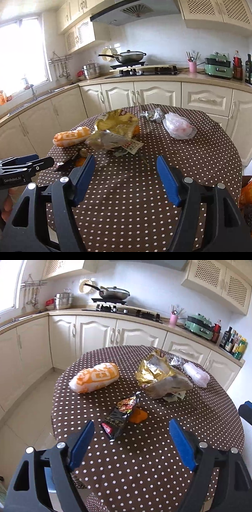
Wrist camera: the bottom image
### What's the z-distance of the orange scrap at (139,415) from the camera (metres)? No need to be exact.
0.21 metres

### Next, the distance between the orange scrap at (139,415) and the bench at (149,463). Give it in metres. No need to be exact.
0.09 metres

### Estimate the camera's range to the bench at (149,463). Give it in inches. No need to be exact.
6 inches

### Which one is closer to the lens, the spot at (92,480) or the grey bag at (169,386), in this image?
The spot at (92,480)

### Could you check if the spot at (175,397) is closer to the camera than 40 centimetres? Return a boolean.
True

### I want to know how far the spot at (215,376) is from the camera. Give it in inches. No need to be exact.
35 inches

